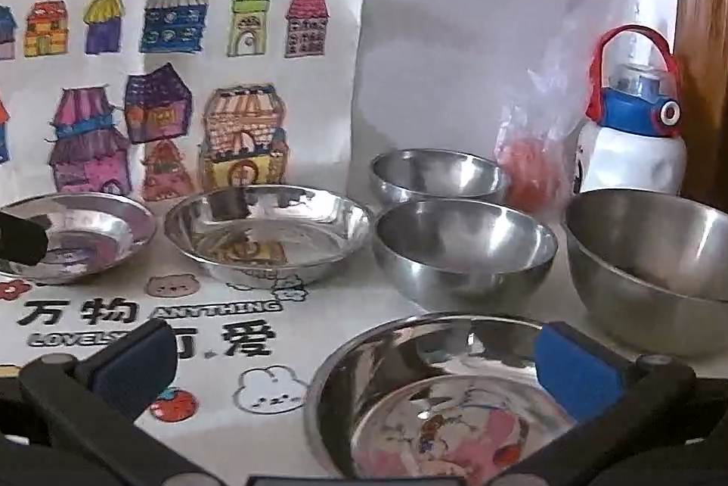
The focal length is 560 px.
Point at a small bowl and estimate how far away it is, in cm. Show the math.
Pixel: (506, 250)
Edges: (375, 255), (555, 255)
Size in pixels = 555 - 375 = 180 px
Physical size ~ 12.0 cm
Depth = focal length * physical size / size in pixels = 560 * 12.0 / 180 = 37.3 cm
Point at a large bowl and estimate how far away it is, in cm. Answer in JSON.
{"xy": [679, 246], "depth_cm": 38.2}
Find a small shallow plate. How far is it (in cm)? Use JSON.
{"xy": [94, 232], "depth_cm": 44.9}
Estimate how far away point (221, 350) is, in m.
0.32
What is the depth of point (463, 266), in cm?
40.3
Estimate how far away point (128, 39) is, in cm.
44.6
